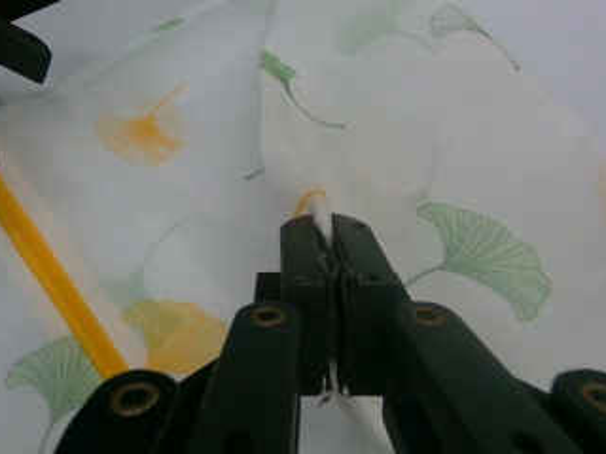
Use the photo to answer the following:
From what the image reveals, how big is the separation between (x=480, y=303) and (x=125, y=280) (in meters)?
0.153

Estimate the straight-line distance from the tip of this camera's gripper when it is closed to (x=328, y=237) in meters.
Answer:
0.005

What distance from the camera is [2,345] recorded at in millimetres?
167

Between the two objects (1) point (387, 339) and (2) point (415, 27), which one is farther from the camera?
(2) point (415, 27)

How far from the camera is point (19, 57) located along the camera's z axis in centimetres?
21.0

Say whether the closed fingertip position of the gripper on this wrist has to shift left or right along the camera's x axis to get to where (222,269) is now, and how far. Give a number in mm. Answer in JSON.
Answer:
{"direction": "left", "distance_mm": 41}

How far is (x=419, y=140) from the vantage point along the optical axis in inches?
8.62

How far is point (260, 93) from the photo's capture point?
9.46 inches

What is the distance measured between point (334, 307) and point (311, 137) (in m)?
0.150

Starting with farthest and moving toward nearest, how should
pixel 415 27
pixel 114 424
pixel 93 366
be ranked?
pixel 415 27 → pixel 93 366 → pixel 114 424

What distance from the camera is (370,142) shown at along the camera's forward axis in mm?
221

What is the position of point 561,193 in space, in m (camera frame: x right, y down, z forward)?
(0.123, -0.016, 0.201)

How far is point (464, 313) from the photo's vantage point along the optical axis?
6.70 inches

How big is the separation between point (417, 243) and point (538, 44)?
0.558ft

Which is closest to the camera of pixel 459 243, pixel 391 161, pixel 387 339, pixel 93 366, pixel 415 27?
pixel 387 339

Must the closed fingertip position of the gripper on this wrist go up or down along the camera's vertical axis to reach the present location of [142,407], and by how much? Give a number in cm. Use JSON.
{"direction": "down", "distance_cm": 1.9}

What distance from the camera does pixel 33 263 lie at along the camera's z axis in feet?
0.609

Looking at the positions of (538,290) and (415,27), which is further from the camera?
(415,27)

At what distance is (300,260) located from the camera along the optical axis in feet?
0.299

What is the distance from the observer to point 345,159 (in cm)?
21.7

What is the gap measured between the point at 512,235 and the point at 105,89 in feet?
0.785

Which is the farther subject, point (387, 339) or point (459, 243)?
point (459, 243)

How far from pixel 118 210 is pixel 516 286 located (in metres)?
0.186

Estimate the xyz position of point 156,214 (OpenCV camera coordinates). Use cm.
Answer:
(-7.2, -0.6, 19.9)

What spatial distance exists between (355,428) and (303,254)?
0.084m

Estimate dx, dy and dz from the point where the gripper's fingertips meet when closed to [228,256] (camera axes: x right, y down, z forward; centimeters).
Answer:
(-3.9, 0.7, 7.4)

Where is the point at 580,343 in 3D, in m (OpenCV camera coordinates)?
(0.108, 0.045, 0.163)
